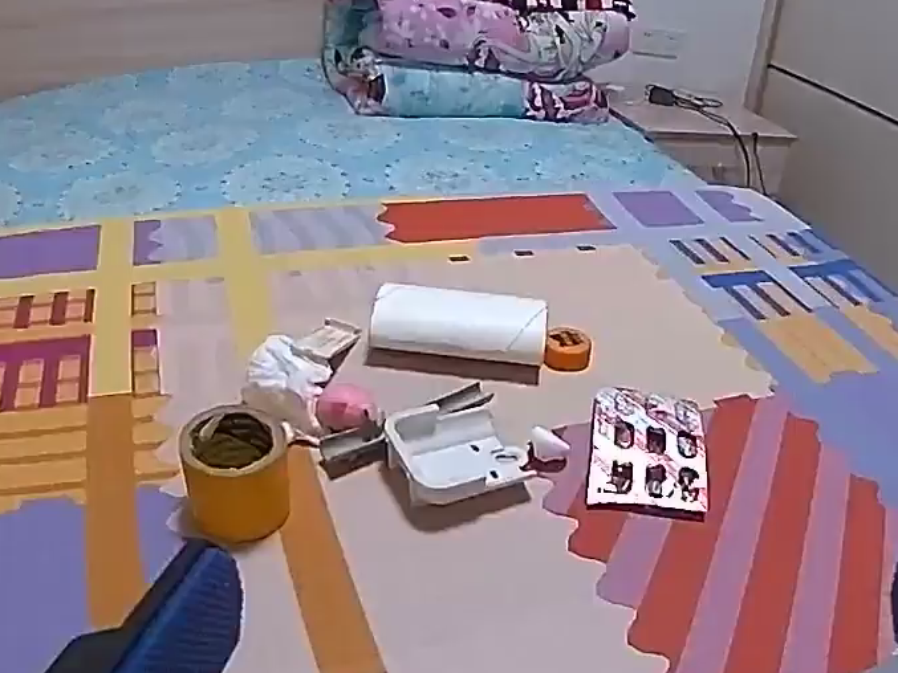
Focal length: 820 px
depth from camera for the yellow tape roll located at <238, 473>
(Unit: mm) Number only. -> 311
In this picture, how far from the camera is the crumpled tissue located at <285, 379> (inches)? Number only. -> 15.4
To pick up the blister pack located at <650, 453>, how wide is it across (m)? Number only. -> 0.062
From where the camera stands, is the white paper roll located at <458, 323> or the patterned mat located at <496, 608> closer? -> patterned mat
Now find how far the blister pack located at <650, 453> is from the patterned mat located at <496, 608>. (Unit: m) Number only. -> 0.128
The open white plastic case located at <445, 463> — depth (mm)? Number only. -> 391
